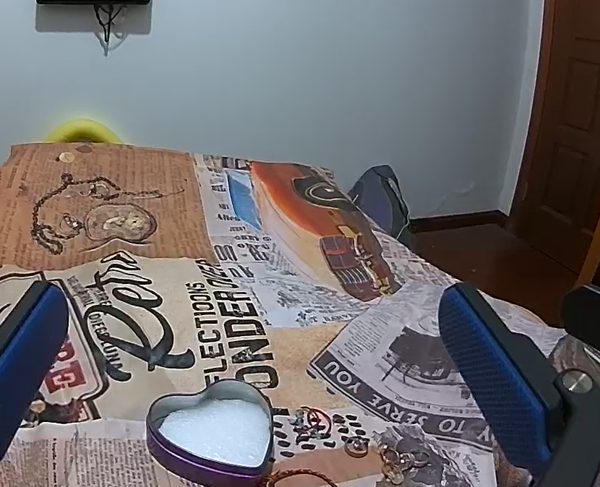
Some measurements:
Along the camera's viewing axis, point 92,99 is 1.38m out.
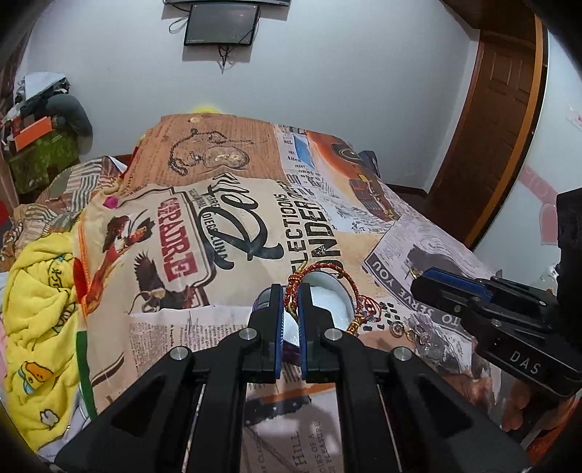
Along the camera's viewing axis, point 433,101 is 1.40m out.
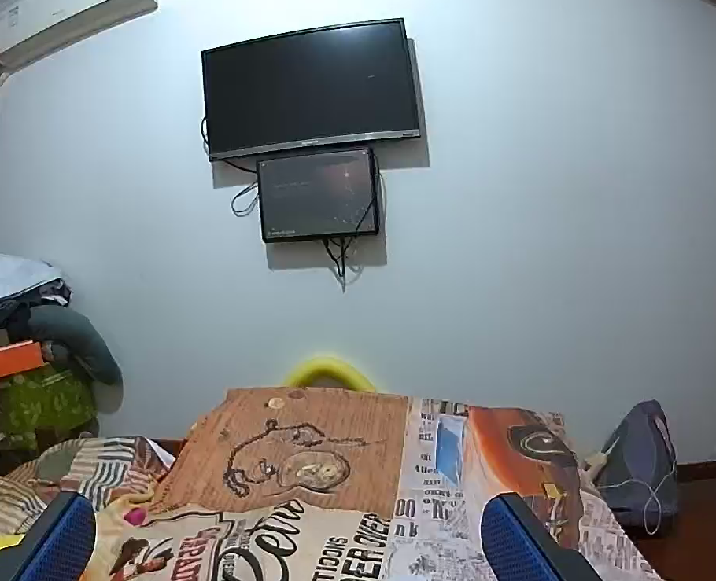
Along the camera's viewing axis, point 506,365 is 1.63m out.
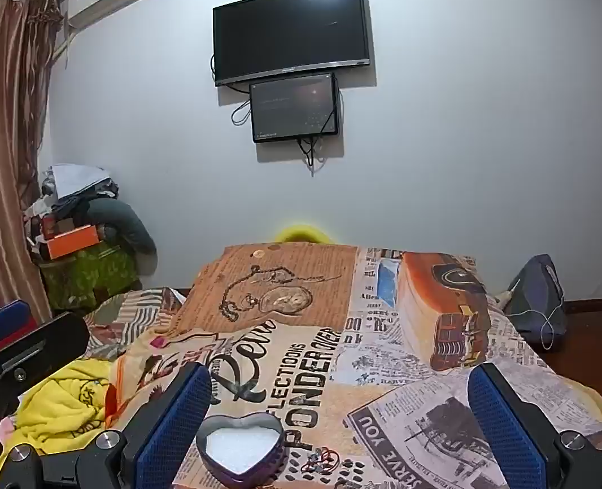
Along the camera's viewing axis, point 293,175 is 1.65m out.
